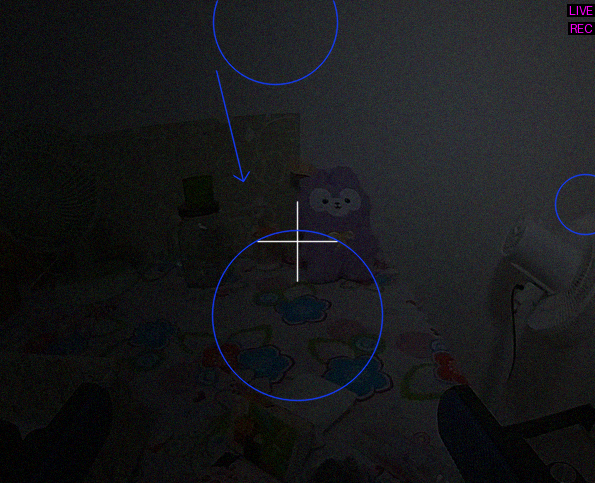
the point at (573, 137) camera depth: 763 millimeters
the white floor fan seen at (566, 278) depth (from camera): 643 millimeters
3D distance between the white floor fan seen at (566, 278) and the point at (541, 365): 485 millimeters
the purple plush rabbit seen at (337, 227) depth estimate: 669 millimeters
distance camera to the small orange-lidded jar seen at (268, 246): 717 millimeters
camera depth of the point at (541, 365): 969 millimeters
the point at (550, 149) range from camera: 771 millimeters
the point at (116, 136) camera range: 718 millimeters
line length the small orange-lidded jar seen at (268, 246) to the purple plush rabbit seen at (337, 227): 133 millimeters
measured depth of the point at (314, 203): 696 millimeters
